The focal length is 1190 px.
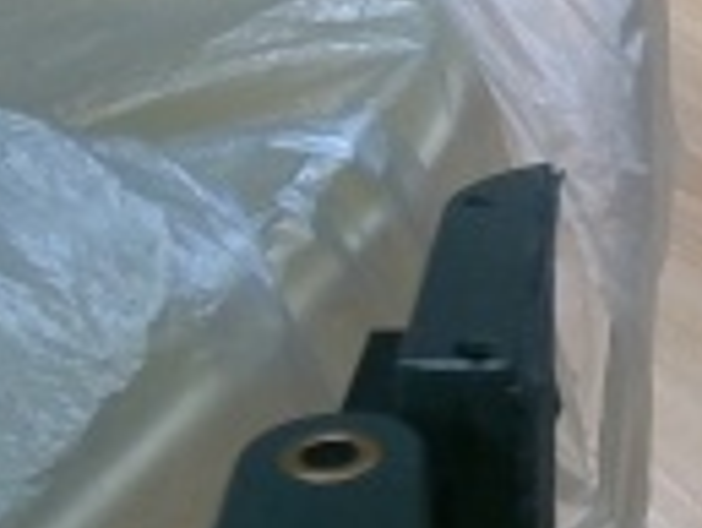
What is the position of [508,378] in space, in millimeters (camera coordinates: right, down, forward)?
(10, 7, 73)

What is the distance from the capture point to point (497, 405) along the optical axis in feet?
0.242

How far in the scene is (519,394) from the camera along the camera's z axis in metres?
0.073

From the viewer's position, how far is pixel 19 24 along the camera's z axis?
8.38 inches

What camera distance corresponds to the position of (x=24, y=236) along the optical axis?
0.639ft

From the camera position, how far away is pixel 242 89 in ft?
0.631

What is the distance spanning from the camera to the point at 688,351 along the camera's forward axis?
0.254 metres

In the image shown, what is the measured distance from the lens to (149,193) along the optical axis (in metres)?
0.190

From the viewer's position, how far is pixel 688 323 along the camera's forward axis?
10.13 inches

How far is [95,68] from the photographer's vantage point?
0.205m

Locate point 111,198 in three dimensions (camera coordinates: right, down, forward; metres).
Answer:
(-0.035, -0.010, 0.192)
